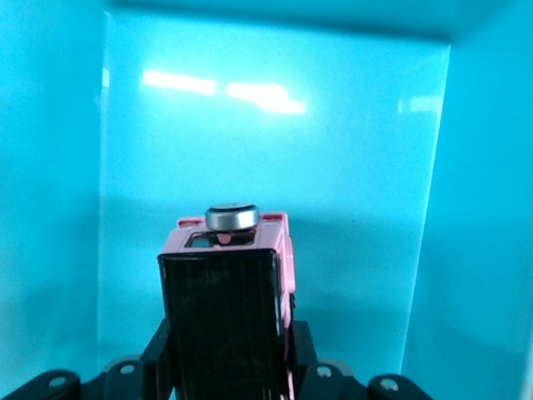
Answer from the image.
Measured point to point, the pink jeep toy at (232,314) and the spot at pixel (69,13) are 17 centimeters apart.
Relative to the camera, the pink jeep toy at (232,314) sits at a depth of 13 centimeters.
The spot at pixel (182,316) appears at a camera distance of 13 centimeters.
